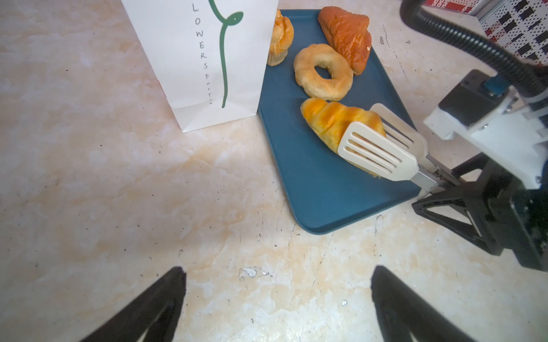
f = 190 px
checking depth order, the table seen at (118, 192) or the spot at (400, 112) nearer the camera? Answer in a sentence.
Comparing the table seen at (118, 192) and the spot at (400, 112), the smaller distance from the camera belongs to the table seen at (118, 192).
Is the separation between the spot at (390, 222) and the camera under 20 cm?
No.
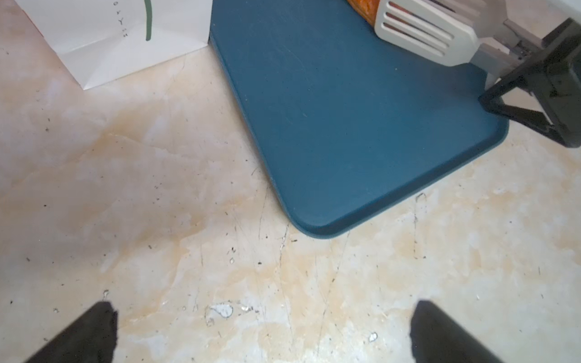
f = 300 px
checking depth order, the spot at (388, 185) or the spot at (130, 173) nearer the camera? Answer in a sentence.
Comparing the spot at (388, 185) and the spot at (130, 173), the smaller distance from the camera belongs to the spot at (130, 173).
Is the separation between the spot at (324, 11) and the camera under 10 cm?
No.
